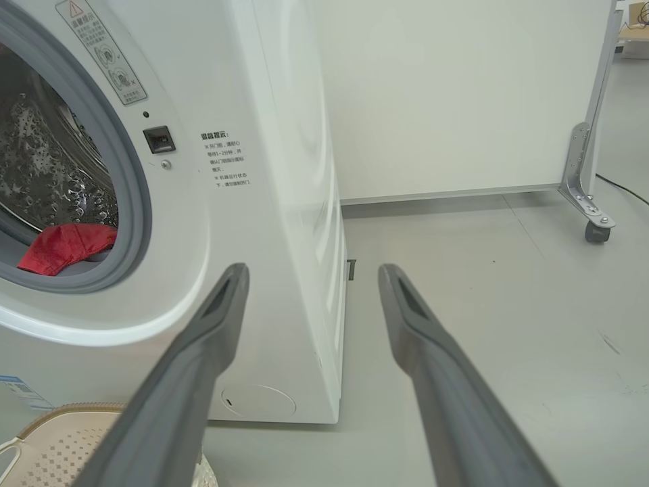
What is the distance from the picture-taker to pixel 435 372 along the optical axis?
73 mm

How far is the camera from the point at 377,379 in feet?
1.851

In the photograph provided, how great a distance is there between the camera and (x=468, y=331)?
24.68 inches

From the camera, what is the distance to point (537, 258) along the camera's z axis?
76.4 cm

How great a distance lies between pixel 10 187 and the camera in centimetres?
42.6

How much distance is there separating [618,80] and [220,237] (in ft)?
7.445

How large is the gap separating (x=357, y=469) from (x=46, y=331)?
45.7 cm

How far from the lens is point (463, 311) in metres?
0.666

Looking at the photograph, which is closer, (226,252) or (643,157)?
(226,252)

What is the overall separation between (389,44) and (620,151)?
0.919 metres

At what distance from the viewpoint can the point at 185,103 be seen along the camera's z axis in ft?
0.744

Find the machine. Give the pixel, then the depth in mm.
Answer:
(310,274), 358 mm

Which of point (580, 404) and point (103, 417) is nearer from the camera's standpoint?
point (103, 417)

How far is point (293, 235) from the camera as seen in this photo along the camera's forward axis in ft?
0.984

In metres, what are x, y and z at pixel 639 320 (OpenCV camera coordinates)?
(0.550, 0.135, 0.598)

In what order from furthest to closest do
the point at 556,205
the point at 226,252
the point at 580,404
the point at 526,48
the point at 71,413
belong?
the point at 556,205
the point at 526,48
the point at 580,404
the point at 71,413
the point at 226,252

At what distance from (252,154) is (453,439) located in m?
0.225

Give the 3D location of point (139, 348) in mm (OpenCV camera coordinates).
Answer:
(-230, 131, 398)
